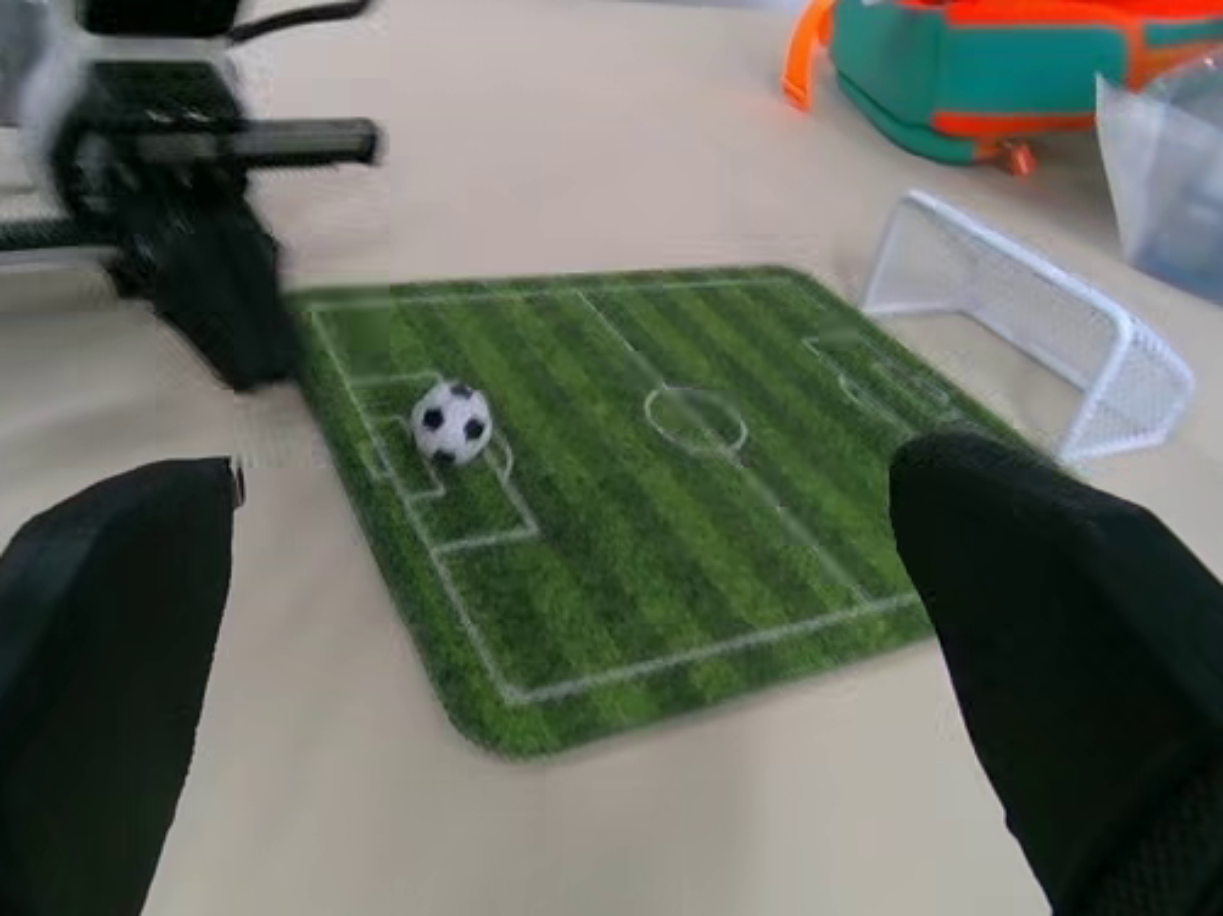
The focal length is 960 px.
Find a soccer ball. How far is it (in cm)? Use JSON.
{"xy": [451, 417], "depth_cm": 25.6}
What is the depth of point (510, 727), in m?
0.198
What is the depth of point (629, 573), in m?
0.242
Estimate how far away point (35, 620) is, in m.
0.064
